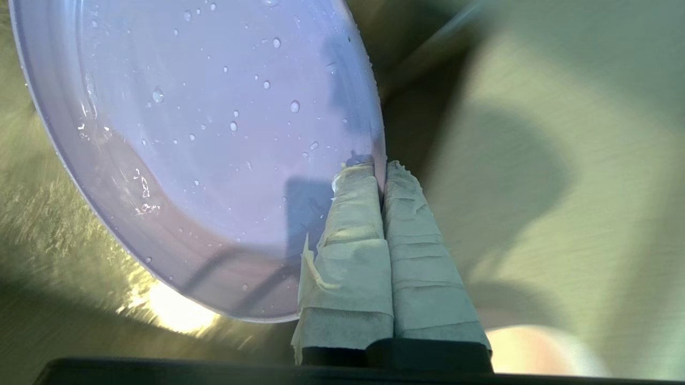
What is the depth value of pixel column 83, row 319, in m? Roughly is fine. 0.40 m
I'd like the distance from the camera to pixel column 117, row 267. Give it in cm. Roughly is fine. 42 cm
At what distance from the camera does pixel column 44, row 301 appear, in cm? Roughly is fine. 40 cm
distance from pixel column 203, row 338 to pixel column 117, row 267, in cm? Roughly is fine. 14 cm
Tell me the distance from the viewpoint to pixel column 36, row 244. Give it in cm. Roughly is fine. 41 cm
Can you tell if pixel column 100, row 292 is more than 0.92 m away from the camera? No
